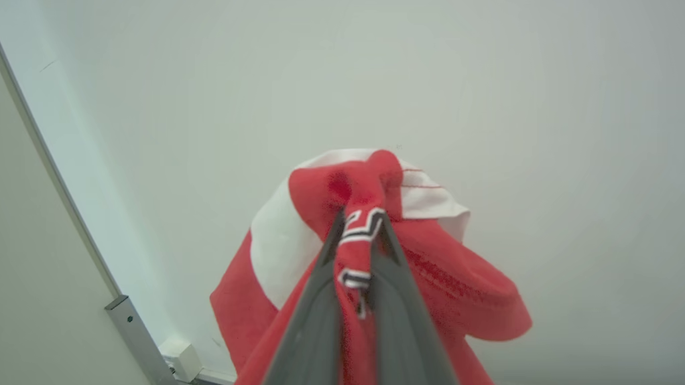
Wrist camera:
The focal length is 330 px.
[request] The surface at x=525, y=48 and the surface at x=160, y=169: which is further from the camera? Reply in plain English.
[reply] The more distant is the surface at x=160, y=169.
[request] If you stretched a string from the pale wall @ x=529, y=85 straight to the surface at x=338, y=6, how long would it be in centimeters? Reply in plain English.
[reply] Just about 24.3 centimeters.
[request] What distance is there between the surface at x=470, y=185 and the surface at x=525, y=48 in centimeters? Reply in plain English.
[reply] Roughly 16.4 centimeters.
